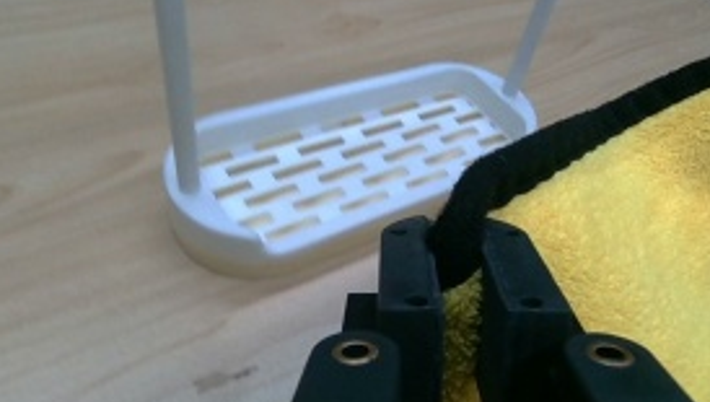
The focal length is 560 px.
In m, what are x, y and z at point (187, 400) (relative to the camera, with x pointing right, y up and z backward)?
(-0.052, -0.063, -0.177)

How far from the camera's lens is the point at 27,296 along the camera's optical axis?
0.196 m

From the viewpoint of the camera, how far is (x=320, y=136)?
9.84 inches

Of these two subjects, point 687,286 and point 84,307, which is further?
point 84,307

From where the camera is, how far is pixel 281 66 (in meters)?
0.308

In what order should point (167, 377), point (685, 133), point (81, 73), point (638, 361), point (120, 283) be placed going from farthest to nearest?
point (81, 73) > point (120, 283) > point (167, 377) > point (685, 133) > point (638, 361)

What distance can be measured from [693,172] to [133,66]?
257 millimetres

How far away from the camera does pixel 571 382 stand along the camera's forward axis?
0.063 m

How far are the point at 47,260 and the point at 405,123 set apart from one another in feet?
0.513

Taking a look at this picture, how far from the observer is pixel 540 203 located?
10.3 centimetres

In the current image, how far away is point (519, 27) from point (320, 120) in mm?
190

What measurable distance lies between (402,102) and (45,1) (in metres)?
0.207

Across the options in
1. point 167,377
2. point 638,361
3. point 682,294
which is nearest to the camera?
point 638,361

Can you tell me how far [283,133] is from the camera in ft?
0.807

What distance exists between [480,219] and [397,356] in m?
0.034

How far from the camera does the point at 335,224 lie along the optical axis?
21.3 cm

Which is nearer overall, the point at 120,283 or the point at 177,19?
the point at 177,19

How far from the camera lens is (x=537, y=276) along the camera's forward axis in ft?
0.255

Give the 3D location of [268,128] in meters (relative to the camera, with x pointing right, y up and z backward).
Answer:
(-0.036, 0.030, -0.241)

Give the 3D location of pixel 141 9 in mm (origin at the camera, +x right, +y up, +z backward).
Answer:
(-119, 107, -329)

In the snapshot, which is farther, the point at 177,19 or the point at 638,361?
the point at 177,19

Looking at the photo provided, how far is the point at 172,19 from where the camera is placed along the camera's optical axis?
5.91 inches

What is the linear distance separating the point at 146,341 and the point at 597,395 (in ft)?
0.538
